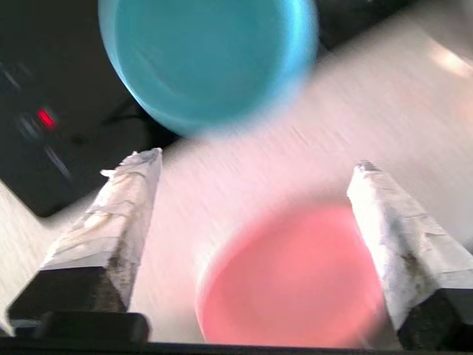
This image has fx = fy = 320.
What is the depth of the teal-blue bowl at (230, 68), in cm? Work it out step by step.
Real span ≈ 15.4 cm
Opposite edges: (114, 68), (310, 68)
Span in the image = 310 - 114 = 196 px
Distance = focal length · real span / span in the image = 320 · 15.4 / 196 = 25.1 cm
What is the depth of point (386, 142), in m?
0.312
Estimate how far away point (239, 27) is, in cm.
23.4
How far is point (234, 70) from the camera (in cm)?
24.5
